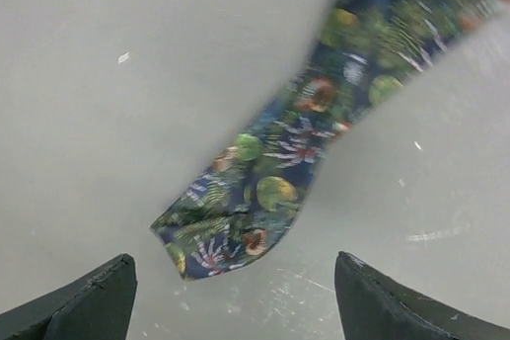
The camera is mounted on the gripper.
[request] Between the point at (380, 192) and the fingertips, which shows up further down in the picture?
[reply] the fingertips
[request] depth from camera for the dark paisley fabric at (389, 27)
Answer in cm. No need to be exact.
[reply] 20
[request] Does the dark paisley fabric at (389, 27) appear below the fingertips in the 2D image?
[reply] no
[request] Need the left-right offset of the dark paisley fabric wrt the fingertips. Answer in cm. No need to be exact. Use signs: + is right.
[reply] 8
